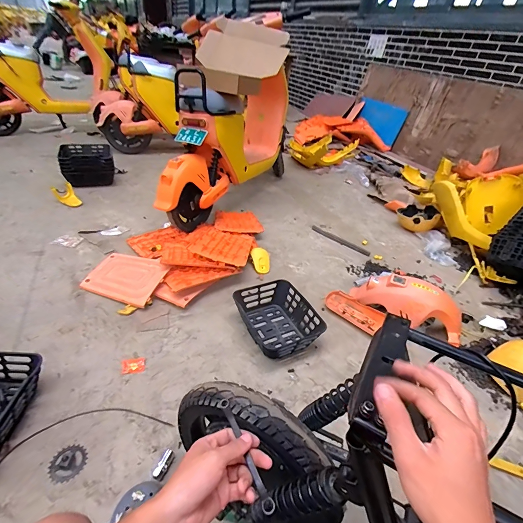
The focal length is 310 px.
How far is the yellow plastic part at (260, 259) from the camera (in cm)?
156.4
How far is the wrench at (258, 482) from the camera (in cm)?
39.8
